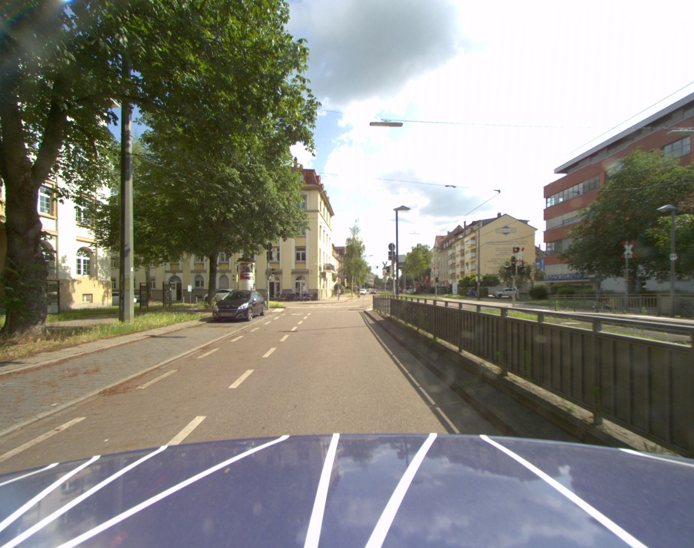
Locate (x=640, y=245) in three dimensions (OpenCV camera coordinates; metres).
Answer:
(23.69, -2.29, 24.38)

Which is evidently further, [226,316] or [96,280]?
[96,280]

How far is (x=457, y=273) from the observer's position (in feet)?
266

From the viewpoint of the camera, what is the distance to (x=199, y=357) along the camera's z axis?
693 cm

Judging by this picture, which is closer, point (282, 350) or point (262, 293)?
point (282, 350)

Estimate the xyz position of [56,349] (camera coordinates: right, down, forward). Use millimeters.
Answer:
(-7380, 1918, 6886)

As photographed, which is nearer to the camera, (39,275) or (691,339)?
(39,275)

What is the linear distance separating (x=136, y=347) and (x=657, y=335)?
1652cm

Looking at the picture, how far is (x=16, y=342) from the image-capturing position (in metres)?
6.76

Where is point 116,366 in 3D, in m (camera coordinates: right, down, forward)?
(-5.14, 2.04, 6.07)

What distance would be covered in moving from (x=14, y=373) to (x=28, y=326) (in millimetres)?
2594

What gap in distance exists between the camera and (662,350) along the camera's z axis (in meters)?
7.35

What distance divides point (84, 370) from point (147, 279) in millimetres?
28596

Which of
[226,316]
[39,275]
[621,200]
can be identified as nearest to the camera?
[39,275]

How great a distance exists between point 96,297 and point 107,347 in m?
20.6

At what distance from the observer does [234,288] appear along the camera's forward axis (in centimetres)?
3893

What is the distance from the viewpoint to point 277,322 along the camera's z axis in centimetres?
1393

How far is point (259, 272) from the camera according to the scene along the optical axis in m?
38.9

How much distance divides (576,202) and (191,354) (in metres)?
60.5

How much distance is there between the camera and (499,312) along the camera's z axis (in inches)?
713

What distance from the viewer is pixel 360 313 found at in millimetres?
17901

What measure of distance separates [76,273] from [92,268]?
63.7 inches

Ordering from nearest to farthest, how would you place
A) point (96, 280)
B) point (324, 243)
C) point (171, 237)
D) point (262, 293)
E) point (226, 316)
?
point (226, 316), point (171, 237), point (96, 280), point (262, 293), point (324, 243)
